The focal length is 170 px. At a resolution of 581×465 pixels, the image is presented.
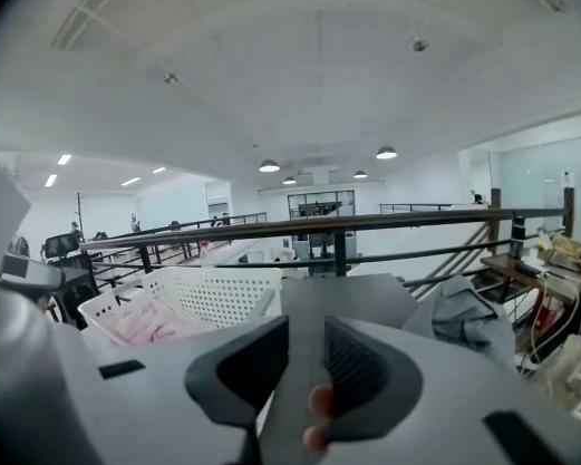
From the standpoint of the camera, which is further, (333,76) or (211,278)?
(333,76)

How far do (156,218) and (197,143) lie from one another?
368.9 centimetres

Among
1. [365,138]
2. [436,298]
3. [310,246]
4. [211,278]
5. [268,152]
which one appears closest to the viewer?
[436,298]

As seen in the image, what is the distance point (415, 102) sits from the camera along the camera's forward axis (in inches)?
102.97

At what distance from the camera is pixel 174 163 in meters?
2.883

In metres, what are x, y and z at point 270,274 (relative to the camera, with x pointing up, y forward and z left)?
(-0.088, 0.344, 0.042)

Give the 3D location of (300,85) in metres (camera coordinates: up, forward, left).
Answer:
(2.898, 2.692, -0.132)

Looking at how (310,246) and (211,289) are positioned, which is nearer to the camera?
(211,289)

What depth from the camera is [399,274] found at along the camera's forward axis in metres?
2.175

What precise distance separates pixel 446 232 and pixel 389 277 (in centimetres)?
227.9

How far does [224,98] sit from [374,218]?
148.21 inches

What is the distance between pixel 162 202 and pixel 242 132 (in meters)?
3.873

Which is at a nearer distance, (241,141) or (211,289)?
(211,289)

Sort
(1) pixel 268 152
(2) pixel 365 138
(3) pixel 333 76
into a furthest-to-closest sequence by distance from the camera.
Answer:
(1) pixel 268 152, (2) pixel 365 138, (3) pixel 333 76

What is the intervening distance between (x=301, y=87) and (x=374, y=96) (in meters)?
1.581

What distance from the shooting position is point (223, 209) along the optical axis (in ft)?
19.216

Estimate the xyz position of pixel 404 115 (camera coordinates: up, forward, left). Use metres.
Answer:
(2.985, 3.165, -2.789)

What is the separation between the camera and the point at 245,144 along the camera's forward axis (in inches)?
185.16

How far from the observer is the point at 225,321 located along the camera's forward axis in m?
0.386

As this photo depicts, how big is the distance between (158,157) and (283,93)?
268.7cm

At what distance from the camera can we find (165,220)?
5373 mm

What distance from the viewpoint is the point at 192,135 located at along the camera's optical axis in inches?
120.10

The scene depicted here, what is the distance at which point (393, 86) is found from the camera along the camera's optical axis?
2373 millimetres
